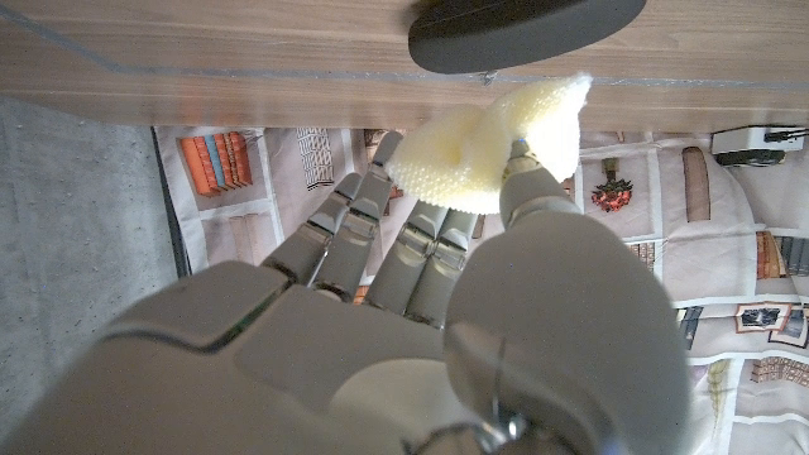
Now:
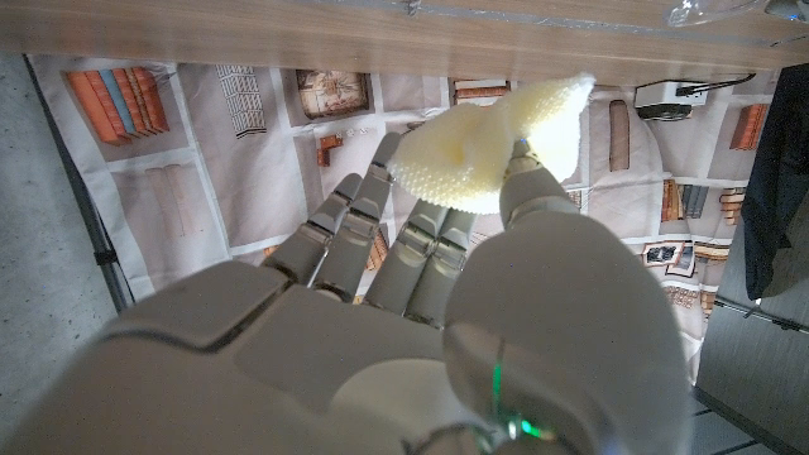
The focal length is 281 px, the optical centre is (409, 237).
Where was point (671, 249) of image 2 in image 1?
[774, 312]
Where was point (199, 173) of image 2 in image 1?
[272, 221]
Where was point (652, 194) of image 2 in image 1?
[744, 247]
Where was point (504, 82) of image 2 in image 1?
hidden
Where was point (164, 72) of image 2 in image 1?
[254, 135]
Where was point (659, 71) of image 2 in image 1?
[740, 117]
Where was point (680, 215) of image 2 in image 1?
[782, 272]
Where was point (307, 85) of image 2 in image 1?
[373, 142]
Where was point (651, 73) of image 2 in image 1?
[730, 119]
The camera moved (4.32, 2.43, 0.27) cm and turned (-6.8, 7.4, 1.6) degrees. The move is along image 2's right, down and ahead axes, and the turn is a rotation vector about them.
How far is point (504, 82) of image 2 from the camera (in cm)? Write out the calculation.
In image 1: hidden, so can't triangulate
Depth ~ 63.2 cm
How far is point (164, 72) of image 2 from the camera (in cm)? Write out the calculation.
In image 1: (254, 135)
Lens distortion: small, but non-square pixels can throw off triangulation
Depth ~ 50.9 cm
